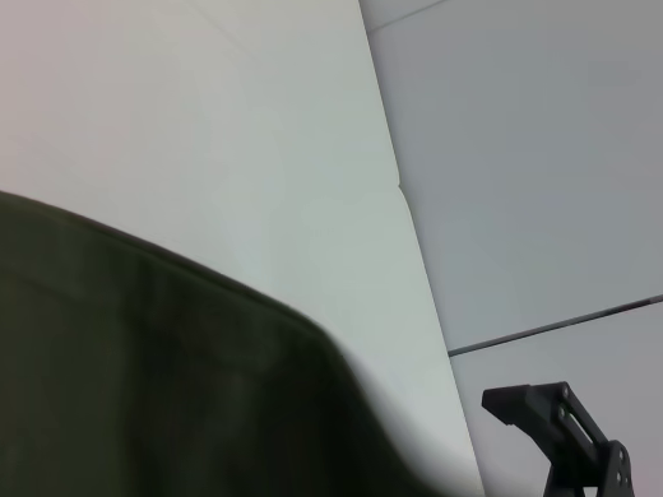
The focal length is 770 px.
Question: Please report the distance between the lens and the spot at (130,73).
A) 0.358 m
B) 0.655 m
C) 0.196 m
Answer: A

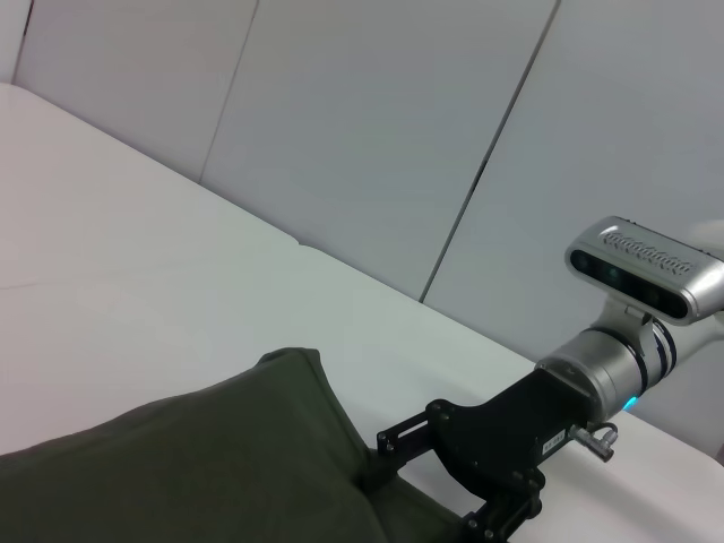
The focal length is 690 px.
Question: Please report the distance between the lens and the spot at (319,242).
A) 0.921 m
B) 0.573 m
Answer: A

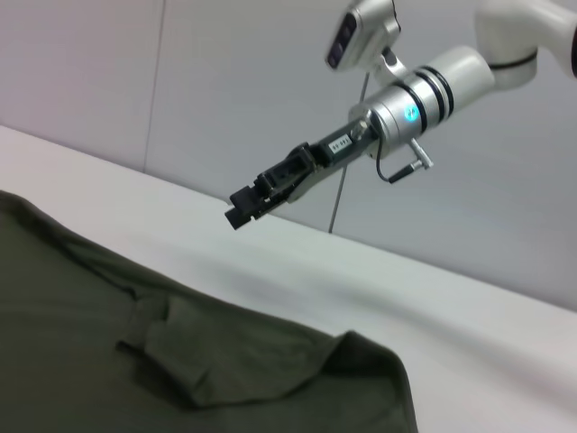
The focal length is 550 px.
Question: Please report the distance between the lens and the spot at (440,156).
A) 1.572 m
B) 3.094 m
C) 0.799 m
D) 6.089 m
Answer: C

